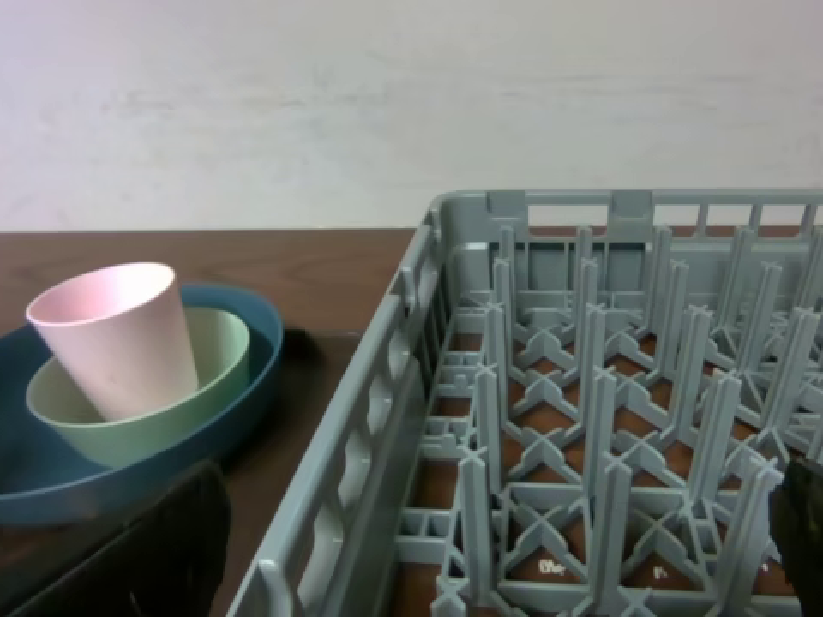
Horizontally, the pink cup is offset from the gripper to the left.
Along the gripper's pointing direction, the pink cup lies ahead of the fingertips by 188 mm.
